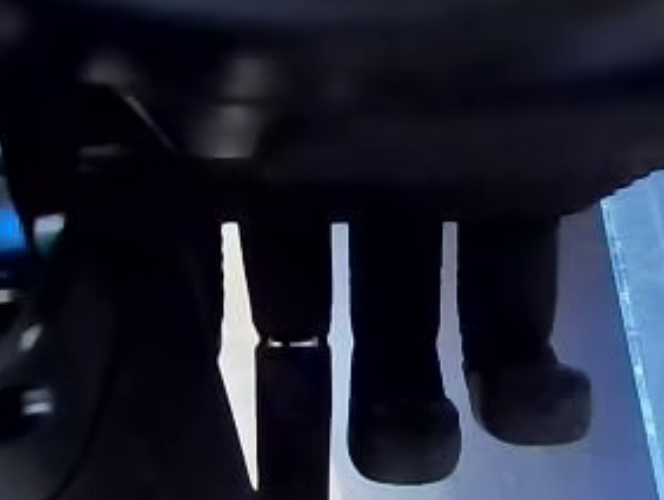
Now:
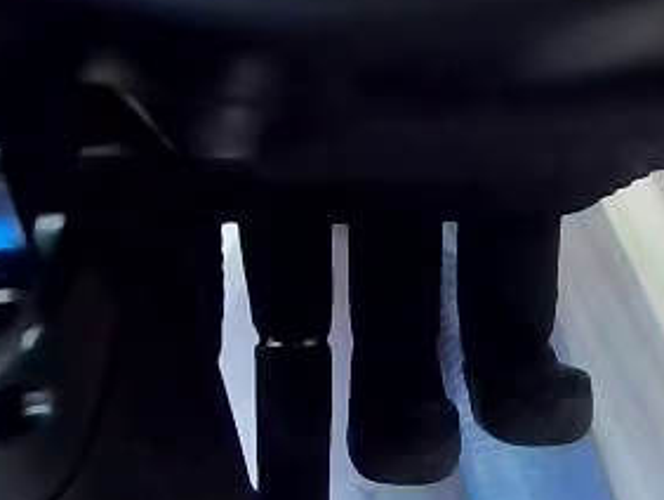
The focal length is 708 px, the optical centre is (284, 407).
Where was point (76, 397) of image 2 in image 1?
on the gripper
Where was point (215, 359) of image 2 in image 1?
on the gripper
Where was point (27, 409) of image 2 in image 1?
on the gripper
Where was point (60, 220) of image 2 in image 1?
on the gripper
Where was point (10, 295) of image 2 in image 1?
on the gripper
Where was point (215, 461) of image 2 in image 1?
on the gripper
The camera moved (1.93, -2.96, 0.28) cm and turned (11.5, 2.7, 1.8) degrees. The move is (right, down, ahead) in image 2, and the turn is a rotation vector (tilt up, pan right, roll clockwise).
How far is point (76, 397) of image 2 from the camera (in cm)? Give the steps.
Match in image 1: it moves with the camera, so can't triangulate
Depth by eye: about 4.9 cm
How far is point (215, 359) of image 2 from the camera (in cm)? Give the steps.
Match in image 1: it moves with the camera, so can't triangulate
Depth by eye: about 7.3 cm
